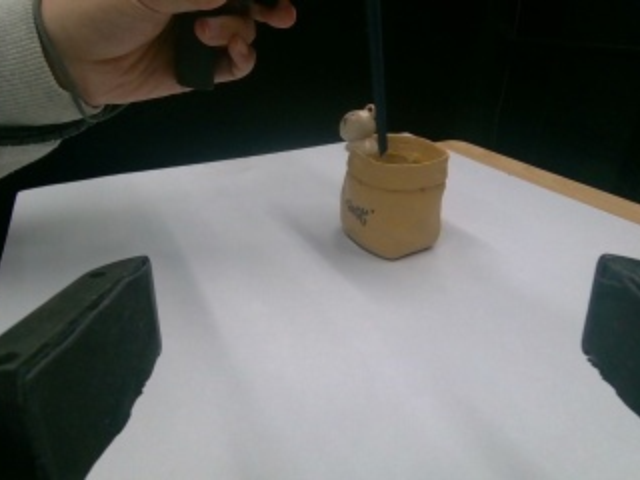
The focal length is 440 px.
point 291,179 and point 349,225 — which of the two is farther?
point 291,179

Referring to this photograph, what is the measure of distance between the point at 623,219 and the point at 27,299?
0.491 m

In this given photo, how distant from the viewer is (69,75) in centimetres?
26.3

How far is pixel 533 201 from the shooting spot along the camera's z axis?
17.02 inches

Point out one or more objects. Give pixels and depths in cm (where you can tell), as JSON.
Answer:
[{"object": "pot", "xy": [395, 197], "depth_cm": 30.8}, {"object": "dark handle", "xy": [377, 69]}]

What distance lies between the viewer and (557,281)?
1.007 ft

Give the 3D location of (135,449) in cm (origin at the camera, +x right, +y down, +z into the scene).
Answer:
(-8.1, 9.2, 19.2)

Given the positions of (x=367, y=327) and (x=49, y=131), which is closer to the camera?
(x=367, y=327)

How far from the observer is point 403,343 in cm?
25.2

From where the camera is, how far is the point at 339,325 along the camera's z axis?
266 millimetres

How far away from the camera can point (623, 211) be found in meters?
0.443

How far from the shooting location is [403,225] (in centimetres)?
31.8

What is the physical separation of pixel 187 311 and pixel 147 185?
234 millimetres

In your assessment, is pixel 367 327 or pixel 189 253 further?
pixel 189 253

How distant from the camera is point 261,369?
234 millimetres

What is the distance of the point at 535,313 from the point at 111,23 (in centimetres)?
30.7

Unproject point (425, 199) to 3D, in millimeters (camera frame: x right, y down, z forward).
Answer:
(76, -30, 312)

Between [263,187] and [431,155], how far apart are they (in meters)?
0.193
